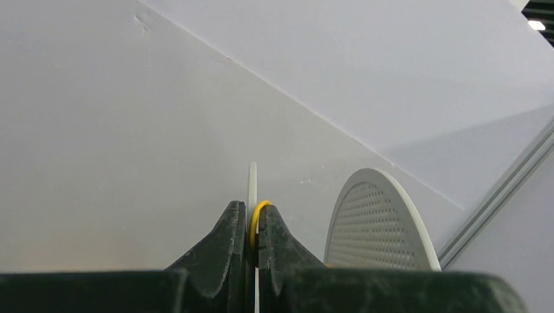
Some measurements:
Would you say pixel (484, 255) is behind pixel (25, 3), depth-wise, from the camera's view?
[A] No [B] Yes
[B]
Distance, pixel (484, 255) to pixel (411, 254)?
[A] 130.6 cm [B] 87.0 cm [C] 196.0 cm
[B]
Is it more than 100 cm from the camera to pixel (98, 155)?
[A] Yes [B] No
[B]
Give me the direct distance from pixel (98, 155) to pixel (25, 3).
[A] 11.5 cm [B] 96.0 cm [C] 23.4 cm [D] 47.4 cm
[C]
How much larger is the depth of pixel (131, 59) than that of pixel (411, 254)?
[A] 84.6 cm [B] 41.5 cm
[B]
